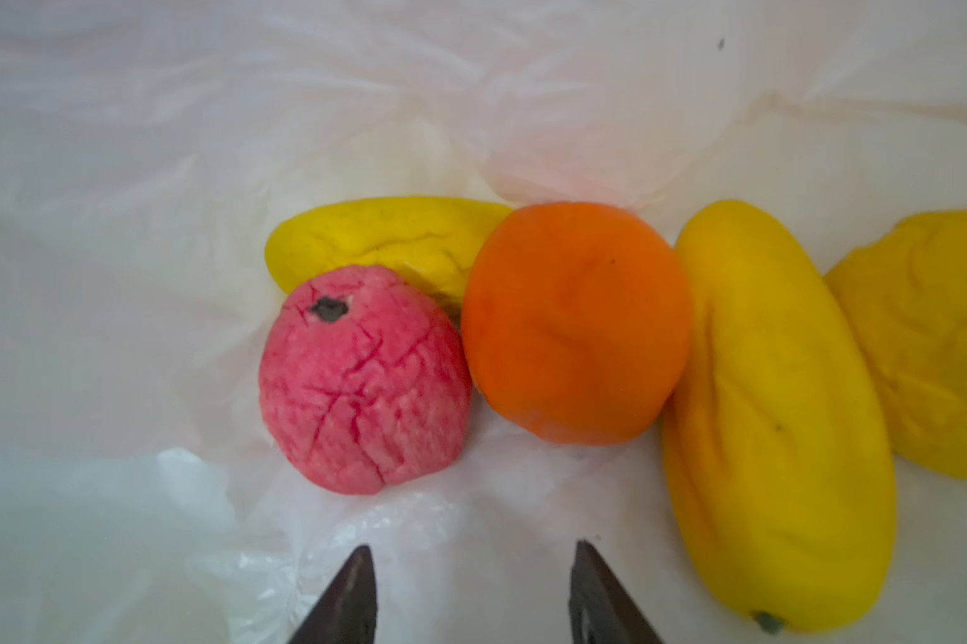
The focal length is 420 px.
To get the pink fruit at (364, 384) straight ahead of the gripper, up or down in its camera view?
up
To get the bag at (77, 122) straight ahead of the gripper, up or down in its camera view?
up
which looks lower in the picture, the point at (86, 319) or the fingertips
The fingertips
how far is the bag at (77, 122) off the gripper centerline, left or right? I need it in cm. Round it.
left by 26
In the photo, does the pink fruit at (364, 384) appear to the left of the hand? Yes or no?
Yes
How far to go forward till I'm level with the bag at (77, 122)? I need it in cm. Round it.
25
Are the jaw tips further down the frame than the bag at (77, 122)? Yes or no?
Yes
